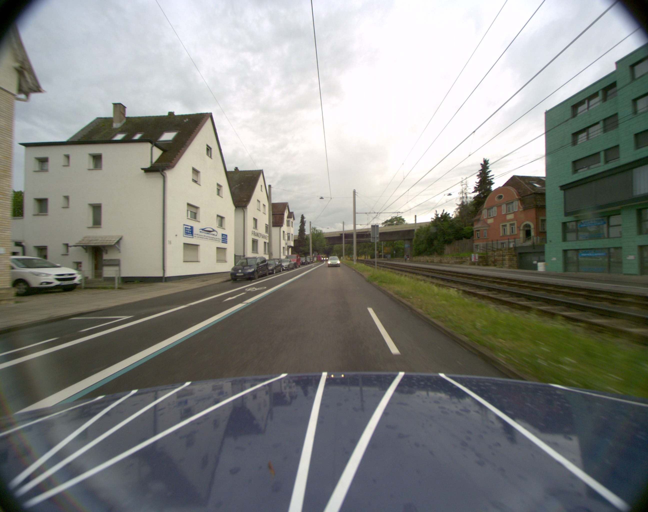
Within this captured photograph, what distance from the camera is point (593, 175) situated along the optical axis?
71.7 feet

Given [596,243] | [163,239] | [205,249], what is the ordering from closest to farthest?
[163,239] < [205,249] < [596,243]

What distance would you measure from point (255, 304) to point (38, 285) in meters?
9.41

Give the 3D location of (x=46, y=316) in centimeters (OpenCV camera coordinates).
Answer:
(-854, 177, 696)

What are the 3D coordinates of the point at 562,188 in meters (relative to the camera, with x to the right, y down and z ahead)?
(24.09, -7.12, 23.06)

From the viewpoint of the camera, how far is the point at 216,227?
2031 centimetres

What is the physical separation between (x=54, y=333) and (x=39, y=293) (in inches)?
251

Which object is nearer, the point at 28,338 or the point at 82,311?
the point at 28,338

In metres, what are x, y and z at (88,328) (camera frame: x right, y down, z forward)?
(-6.31, 1.87, 6.06)

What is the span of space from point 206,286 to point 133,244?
551 cm

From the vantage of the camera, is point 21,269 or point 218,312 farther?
point 21,269

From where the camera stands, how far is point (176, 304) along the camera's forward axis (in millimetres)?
8867

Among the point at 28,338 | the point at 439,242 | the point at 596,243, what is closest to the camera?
the point at 28,338

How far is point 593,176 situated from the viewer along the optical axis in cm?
2033

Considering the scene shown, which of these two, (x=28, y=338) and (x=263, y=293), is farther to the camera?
(x=263, y=293)

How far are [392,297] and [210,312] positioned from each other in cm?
630

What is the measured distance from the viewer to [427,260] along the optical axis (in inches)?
1893

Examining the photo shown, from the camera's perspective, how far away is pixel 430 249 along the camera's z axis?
48.8 metres

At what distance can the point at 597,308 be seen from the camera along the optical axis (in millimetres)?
7012

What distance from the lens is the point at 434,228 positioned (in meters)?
45.1

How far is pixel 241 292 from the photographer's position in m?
11.3

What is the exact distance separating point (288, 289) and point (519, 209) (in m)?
38.3

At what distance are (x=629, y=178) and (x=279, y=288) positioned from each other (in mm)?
28432
